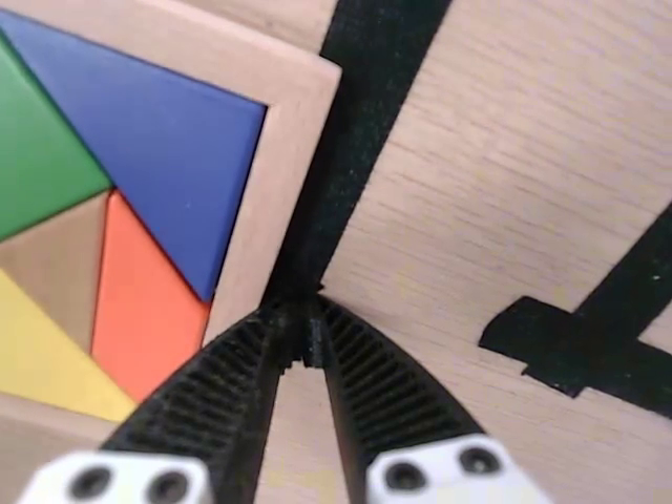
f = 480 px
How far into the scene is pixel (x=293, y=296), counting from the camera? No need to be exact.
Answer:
12 cm.
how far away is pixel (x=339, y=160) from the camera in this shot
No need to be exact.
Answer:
10 cm.
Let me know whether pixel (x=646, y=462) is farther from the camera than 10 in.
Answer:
No.
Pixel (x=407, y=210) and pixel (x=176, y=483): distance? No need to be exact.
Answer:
7 cm.
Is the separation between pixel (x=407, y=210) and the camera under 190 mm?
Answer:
Yes.
